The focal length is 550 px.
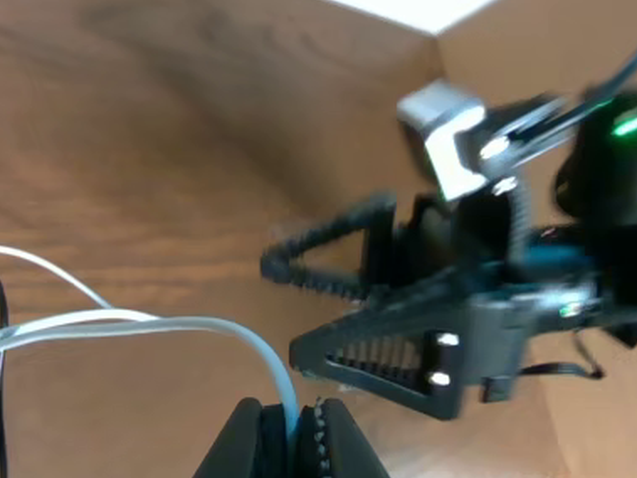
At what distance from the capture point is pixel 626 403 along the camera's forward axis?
87.8 cm

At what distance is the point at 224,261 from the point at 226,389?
11.4 cm

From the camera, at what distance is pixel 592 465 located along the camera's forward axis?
0.92m

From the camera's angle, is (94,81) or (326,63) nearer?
(94,81)

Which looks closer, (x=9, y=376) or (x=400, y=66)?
(x=9, y=376)

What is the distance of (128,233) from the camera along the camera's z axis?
434 mm

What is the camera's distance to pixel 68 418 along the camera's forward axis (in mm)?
364

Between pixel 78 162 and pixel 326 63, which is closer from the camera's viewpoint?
pixel 78 162

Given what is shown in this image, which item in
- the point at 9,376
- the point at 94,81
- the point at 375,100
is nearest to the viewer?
the point at 9,376

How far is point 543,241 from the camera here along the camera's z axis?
278 millimetres

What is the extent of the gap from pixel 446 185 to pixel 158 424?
297 mm

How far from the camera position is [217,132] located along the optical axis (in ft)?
1.76

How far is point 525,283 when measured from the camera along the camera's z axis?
0.806 ft

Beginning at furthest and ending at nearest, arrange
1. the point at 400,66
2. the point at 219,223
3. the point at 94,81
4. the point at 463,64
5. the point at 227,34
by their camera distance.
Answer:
the point at 463,64 → the point at 400,66 → the point at 227,34 → the point at 219,223 → the point at 94,81

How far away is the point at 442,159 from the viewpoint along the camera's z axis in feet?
0.77

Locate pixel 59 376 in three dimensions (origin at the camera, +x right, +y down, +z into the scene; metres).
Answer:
(-0.178, 0.094, 0.367)

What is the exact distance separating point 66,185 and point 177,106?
0.14 meters

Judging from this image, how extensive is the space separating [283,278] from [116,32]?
12.42 inches

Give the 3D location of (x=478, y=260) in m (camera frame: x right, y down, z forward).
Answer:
(0.070, 0.009, 0.246)

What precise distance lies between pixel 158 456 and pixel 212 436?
52 mm

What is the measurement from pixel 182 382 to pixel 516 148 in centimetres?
32.1

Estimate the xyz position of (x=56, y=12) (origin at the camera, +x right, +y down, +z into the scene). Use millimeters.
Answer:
(-216, -186, 435)

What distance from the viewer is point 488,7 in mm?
925
